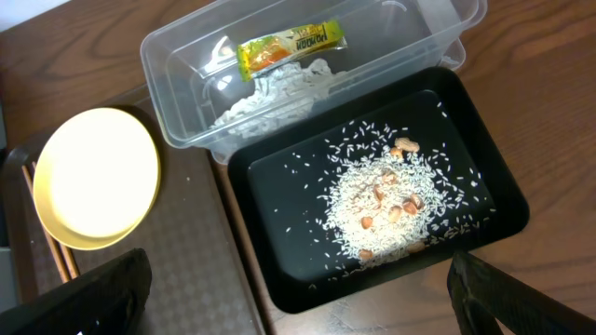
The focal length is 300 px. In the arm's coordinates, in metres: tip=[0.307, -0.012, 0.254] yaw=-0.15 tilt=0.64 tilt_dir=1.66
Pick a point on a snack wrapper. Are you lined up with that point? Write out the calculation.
Snack wrapper: pixel (267, 51)
Where the gripper would land if it went straight down: (335, 238)
Gap right in the picture ≈ -0.076 m
Gap up in the picture ≈ 0.221 m
Picture right, in the arm's axes = (cos(yaw), sin(yaw)) = (cos(-0.15), sin(-0.15)) = (0.989, -0.149)
Picture up, in the arm's axes = (-sin(yaw), cos(yaw)) = (0.149, 0.989)
Move = gap right × picture right + gap up × picture up = -0.076 × (0.989, -0.149) + 0.221 × (0.149, 0.989) = (-0.042, 0.230) m
Goal = tip + move = (0.307, -0.012) + (-0.042, 0.230) = (0.265, 0.218) m
Length of the move = √((-0.042)² + 0.230²) = 0.234 m
Lined up (within 0.02 m)? 0.234 ≥ 0.02, so no
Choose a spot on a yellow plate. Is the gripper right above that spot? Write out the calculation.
Yellow plate: pixel (96, 181)
Where the gripper would land if it went straight down: (335, 238)
Gap right in the picture ≈ -0.322 m
Gap up in the picture ≈ 0.070 m
Picture right, in the arm's axes = (cos(yaw), sin(yaw)) = (cos(-0.15), sin(-0.15)) = (0.989, -0.149)
Picture up, in the arm's axes = (-sin(yaw), cos(yaw)) = (0.149, 0.989)
Move = gap right × picture right + gap up × picture up = -0.322 × (0.989, -0.149) + 0.070 × (0.149, 0.989) = (-0.308, 0.117) m
Goal = tip + move = (0.307, -0.012) + (-0.308, 0.117) = (-0.001, 0.105) m
Length of the move = √((-0.308)² + 0.117²) = 0.329 m
Lined up (within 0.02 m)? 0.329 ≥ 0.02, so no
